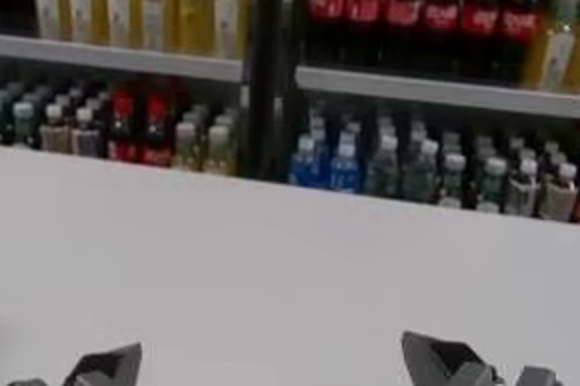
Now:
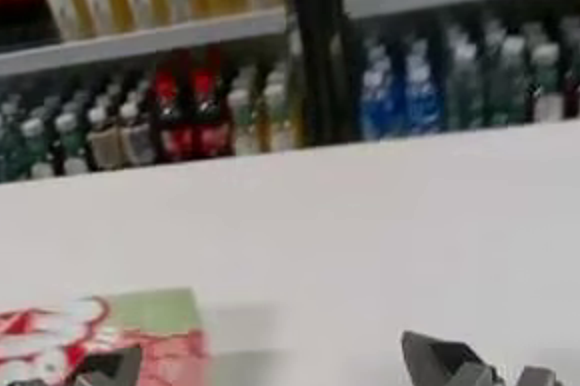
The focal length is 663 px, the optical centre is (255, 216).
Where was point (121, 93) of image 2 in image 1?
[80, 97]
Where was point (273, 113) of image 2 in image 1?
[213, 150]
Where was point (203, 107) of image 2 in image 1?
[151, 129]
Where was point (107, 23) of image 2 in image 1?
[84, 32]
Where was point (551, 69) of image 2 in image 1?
[457, 175]
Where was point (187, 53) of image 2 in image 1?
[149, 78]
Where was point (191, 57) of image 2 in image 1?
[151, 82]
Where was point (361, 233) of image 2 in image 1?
[233, 243]
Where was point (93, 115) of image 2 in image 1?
[50, 110]
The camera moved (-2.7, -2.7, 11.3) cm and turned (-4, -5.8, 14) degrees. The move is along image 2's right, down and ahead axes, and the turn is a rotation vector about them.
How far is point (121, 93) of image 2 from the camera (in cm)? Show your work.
Same point in image 1: (80, 97)
Lens distortion: small
With the camera's turn undone = (80, 97) rotated by (4, 5.8, -14) degrees = (119, 90)
Parallax in y = 90 - 93 = -3 px, too small to triangulate
Estimated depth ≈ 139.2 cm
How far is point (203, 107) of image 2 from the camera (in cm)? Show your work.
Same point in image 1: (151, 129)
Lens distortion: small
With the camera's turn undone = (151, 129) rotated by (4, 5.8, -14) degrees = (194, 103)
Parallax in x = 194 - 203 = -9 px, too small to triangulate
Estimated depth ≈ 124.7 cm
